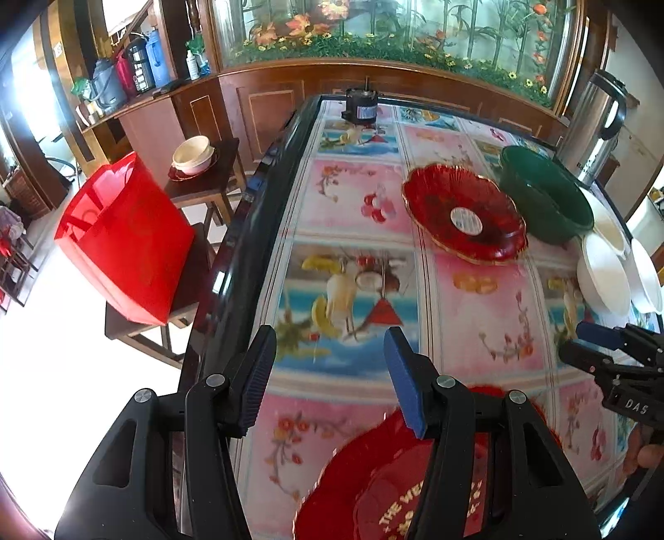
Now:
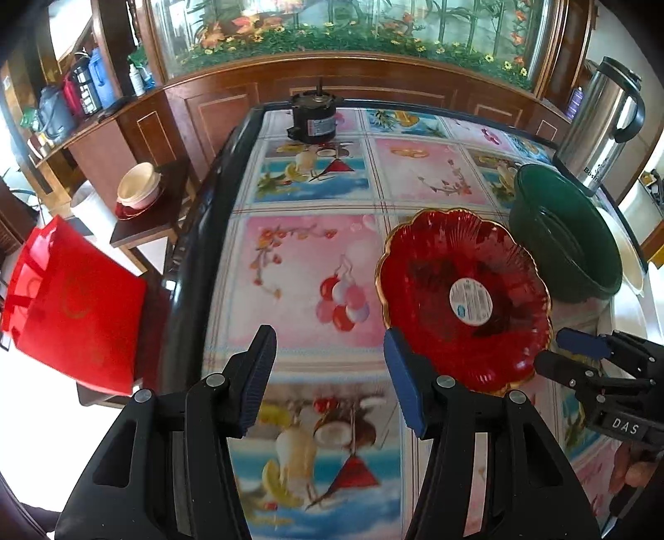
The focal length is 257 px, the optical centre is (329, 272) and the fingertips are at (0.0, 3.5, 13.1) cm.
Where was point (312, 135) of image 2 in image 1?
[359, 118]
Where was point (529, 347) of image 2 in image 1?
[508, 248]
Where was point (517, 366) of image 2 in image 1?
[497, 255]
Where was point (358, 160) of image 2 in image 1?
[391, 137]
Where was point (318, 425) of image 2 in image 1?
[359, 273]
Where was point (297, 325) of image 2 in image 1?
[347, 216]
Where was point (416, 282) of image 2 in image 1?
[427, 203]
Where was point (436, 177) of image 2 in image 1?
[447, 153]
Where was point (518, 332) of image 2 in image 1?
[500, 241]
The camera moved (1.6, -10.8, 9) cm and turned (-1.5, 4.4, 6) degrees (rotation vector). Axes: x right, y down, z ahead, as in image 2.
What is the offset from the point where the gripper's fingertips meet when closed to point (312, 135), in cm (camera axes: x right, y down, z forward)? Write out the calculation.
Same point in image 1: (359, 118)
Lens distortion: too large to triangulate
Estimated depth ≈ 29.5 cm
Right of the camera ≈ -2.2 cm
Down from the camera ≈ -17.4 cm
Offset = (right, down, depth) - fingertips = (-2.2, -17.4, 29.5) - (0.0, 3.5, 13.1) = (-2.2, -20.9, 16.4) cm
Between the fingers? no
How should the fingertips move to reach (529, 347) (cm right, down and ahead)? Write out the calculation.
Same point in image 1: (508, 248)
Lens distortion: too large to triangulate
Estimated depth ≈ 15.0 cm
Right of the camera ≈ 15.8 cm
Down from the camera ≈ 6.0 cm
Offset = (right, down, depth) - fingertips = (15.8, 6.0, 15.0) - (0.0, 3.5, 13.1) = (15.8, 2.5, 1.9) cm
Between the fingers? no
